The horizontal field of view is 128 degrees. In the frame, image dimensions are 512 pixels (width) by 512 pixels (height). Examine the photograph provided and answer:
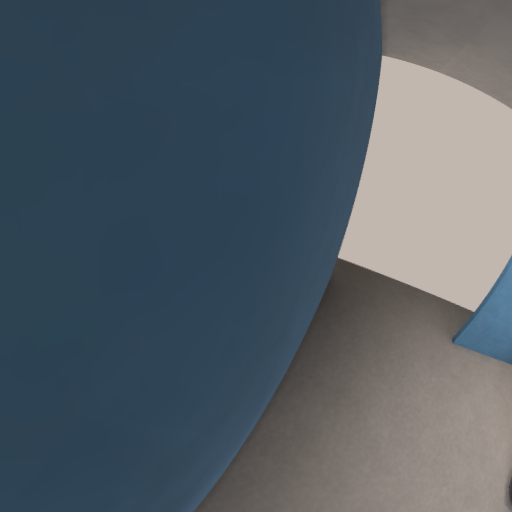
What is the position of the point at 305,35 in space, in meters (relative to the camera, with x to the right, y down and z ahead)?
(0.038, -0.169, 0.115)

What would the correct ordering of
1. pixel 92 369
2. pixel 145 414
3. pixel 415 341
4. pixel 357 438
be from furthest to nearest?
1. pixel 415 341
2. pixel 357 438
3. pixel 145 414
4. pixel 92 369

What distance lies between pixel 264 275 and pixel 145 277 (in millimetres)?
148

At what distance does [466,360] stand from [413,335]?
874 millimetres

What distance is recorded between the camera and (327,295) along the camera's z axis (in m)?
2.565

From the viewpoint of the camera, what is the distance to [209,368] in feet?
0.578

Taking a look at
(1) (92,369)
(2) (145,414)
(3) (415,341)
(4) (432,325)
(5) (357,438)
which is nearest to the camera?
(1) (92,369)

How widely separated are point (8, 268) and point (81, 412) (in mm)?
71

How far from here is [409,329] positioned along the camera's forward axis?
215.0cm

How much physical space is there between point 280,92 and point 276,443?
1.832 meters

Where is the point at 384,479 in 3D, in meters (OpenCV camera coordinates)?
(0.950, 1.653, 0.912)

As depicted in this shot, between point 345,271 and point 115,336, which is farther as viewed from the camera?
point 345,271

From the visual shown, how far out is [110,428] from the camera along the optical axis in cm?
7.9

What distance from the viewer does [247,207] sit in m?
0.141

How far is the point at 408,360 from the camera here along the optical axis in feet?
5.952

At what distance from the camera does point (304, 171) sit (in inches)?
8.82

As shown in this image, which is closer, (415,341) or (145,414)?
(145,414)

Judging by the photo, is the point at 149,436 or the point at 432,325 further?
the point at 432,325

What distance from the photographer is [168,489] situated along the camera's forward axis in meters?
0.192

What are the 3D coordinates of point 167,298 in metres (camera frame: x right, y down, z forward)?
(-0.041, 0.020, 0.100)

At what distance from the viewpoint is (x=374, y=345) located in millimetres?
1991

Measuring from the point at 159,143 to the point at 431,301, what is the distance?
11.795ft

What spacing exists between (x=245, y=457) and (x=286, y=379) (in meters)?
0.736
